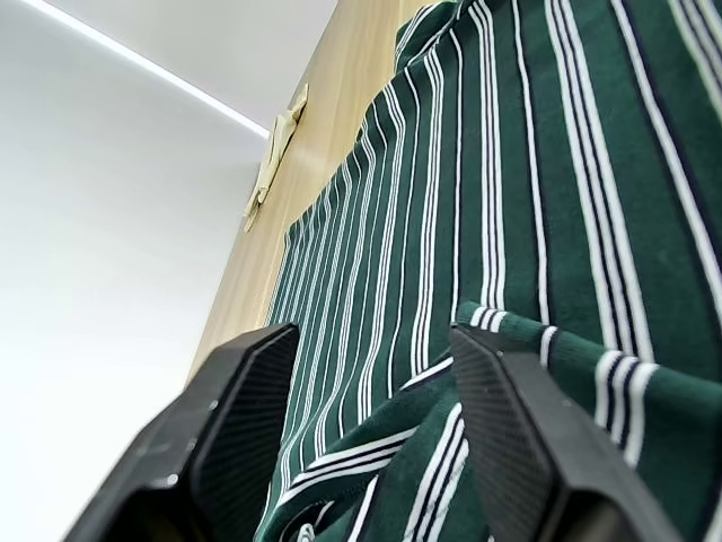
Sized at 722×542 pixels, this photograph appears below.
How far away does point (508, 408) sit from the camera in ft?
0.21

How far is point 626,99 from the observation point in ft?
0.38

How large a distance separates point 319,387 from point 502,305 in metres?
0.15

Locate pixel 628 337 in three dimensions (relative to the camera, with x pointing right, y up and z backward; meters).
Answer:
(0.071, -0.011, -0.092)

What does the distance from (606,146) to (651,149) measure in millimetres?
15

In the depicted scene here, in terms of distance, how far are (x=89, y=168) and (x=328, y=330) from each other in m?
0.78

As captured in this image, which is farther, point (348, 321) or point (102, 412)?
point (102, 412)

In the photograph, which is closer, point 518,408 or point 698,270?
point 518,408

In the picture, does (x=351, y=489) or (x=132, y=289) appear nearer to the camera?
(x=351, y=489)

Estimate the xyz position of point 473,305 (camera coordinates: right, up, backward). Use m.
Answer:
(0.044, -0.005, -0.137)

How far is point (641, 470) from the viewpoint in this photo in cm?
7.7

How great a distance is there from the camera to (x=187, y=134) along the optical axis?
34.91 inches

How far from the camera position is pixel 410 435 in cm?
13.4

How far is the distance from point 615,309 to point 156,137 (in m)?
1.01

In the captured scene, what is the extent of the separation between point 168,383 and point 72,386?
147 millimetres

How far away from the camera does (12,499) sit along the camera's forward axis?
491mm

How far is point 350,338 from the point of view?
8.90 inches

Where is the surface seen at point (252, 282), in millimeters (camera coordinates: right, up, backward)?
(-174, 17, -535)

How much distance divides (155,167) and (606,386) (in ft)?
3.16

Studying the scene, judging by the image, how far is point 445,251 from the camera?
0.549 feet

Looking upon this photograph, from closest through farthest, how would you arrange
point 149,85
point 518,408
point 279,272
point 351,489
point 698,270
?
point 518,408 → point 698,270 → point 351,489 → point 279,272 → point 149,85

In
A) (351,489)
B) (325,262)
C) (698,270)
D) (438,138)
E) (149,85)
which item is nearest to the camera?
(698,270)

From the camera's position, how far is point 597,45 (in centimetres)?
13.2
